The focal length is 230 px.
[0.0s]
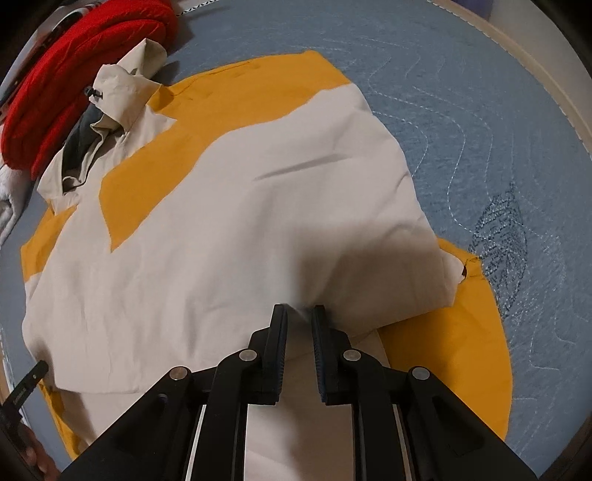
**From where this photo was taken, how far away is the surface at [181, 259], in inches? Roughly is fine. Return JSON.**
{"value_in": 5}

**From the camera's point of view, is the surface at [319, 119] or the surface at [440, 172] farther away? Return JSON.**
{"value": "surface at [440, 172]"}

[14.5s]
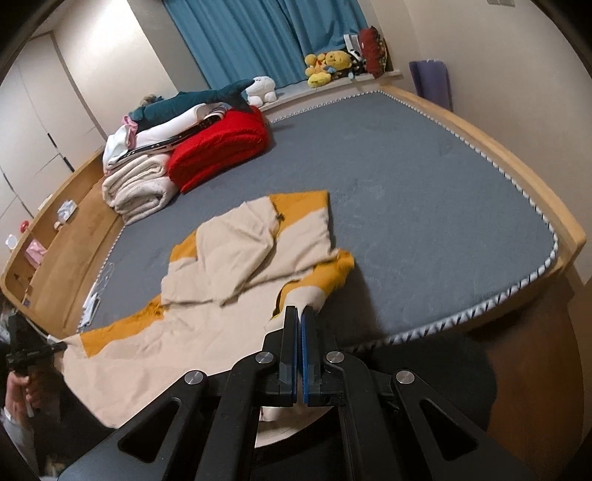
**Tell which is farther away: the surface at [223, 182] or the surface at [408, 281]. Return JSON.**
{"value": "surface at [223, 182]"}

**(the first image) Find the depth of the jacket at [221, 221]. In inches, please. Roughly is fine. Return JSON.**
{"value_in": 4}

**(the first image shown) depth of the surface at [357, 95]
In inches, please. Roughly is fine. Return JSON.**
{"value_in": 5}

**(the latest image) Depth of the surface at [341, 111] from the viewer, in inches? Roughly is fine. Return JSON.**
{"value_in": 44}

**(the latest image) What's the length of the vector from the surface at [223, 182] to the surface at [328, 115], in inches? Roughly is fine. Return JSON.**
{"value_in": 28}

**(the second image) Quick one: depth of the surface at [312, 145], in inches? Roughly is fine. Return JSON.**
{"value_in": 37}

